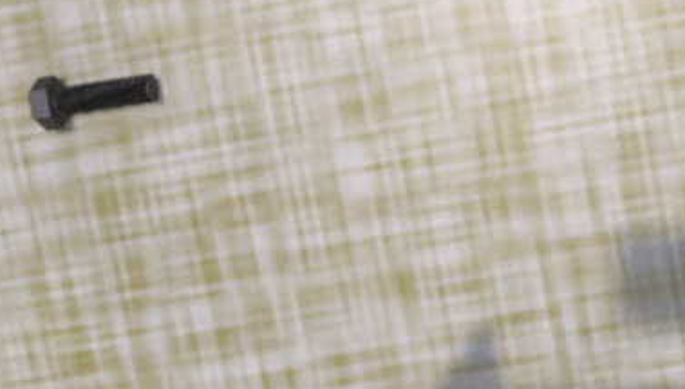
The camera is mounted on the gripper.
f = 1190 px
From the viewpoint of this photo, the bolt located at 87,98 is 39.9 centimetres away.
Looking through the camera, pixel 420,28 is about 38.4 centimetres away.
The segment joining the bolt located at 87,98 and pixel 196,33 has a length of 4.1 centimetres.
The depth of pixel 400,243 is 39.5 centimetres.
